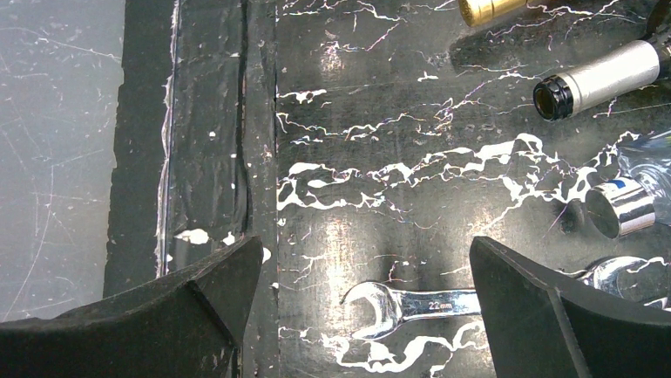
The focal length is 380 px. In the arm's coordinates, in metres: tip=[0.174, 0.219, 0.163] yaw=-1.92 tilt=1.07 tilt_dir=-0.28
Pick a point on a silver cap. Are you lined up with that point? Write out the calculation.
Silver cap: pixel (620, 203)
Going straight down, the gripper lands at: (389, 256)
Gap right in the image ≈ 0.138 m
Gap up in the image ≈ 0.026 m
Image right, in the arm's axes = (cos(yaw), sin(yaw)) = (cos(-1.92), sin(-1.92)) = (-0.342, -0.940)
Image up, in the arm's axes = (-sin(yaw), cos(yaw)) = (0.940, -0.342)
Move = gap right × image right + gap up × image up = 0.138 × (-0.342, -0.940) + 0.026 × (0.940, -0.342) = (-0.023, -0.139) m
Target = tip + move = (0.174, 0.219) + (-0.023, -0.139) = (0.151, 0.080) m
Distance to move = √((-0.023)² + (-0.139)²) = 0.141 m
Lined up (within 0.02 m)? 0.141 ≥ 0.02, so no
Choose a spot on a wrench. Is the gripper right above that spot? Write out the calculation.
Wrench: pixel (401, 306)
Going straight down, the gripper lands at: (389, 256)
Gap right in the image ≈ 0.009 m
Gap up in the image ≈ -0.038 m
Image right, in the arm's axes = (cos(yaw), sin(yaw)) = (cos(-1.92), sin(-1.92)) = (-0.342, -0.940)
Image up, in the arm's axes = (-sin(yaw), cos(yaw)) = (0.940, -0.342)
Move = gap right × image right + gap up × image up = 0.009 × (-0.342, -0.940) + (-0.038) × (0.940, -0.342) = (-0.039, 0.005) m
Target = tip + move = (0.174, 0.219) + (-0.039, 0.005) = (0.135, 0.224) m
Distance to move = √((-0.039)² + 0.005²) = 0.039 m
Lined up (within 0.02 m)? 0.039 ≥ 0.02, so no
